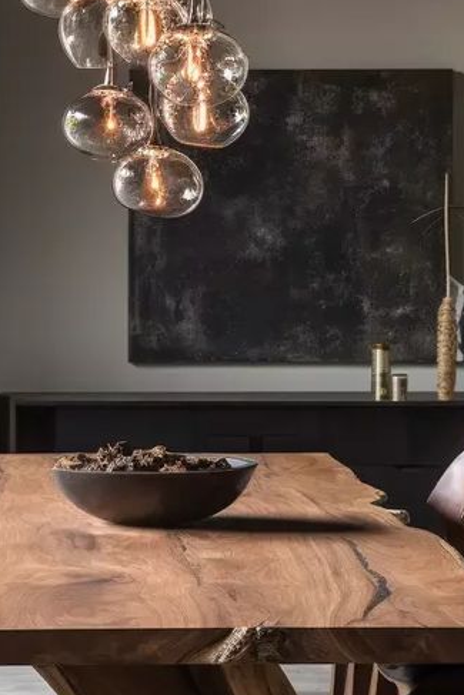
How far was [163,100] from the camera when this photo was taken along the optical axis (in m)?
4.23

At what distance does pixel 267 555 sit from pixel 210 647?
0.73 metres

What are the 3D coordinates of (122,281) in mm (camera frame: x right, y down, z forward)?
(-544, -325, 8849)

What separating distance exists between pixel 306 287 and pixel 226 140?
178 inches

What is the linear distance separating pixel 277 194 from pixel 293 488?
13.9 ft

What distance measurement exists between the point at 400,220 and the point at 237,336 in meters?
0.98

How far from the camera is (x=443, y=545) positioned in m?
3.58

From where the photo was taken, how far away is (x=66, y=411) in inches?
323

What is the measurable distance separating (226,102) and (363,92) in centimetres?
470

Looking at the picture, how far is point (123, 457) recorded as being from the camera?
3.95 meters

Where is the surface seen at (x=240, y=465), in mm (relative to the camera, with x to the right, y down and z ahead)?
(19, 262, 3964)

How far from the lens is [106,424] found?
8.19 metres

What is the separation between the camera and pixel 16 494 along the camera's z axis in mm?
4541

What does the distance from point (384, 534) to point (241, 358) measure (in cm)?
507

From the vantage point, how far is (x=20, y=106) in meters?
8.84

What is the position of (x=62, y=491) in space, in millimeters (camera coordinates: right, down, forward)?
(-365, 310, 3837)

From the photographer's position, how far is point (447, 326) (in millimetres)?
8446

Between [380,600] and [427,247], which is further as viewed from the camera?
[427,247]

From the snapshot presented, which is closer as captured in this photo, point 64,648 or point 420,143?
point 64,648

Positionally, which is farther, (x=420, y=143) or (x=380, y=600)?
(x=420, y=143)

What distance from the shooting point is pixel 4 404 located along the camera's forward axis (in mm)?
8194
